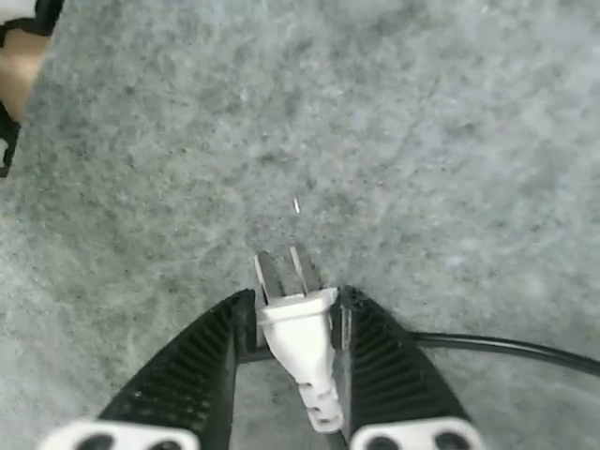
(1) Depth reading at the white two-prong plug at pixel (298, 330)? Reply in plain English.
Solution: Roughly 12.0 cm from the viewpoint.
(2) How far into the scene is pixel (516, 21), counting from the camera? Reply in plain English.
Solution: That's 9.9 cm.
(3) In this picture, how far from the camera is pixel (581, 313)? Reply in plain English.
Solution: It's roughly 11.1 cm from the lens.
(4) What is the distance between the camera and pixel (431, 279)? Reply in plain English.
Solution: It's roughly 12.2 cm from the lens.
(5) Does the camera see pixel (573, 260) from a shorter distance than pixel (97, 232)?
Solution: yes
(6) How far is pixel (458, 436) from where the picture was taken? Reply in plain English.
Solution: 7.5 cm.
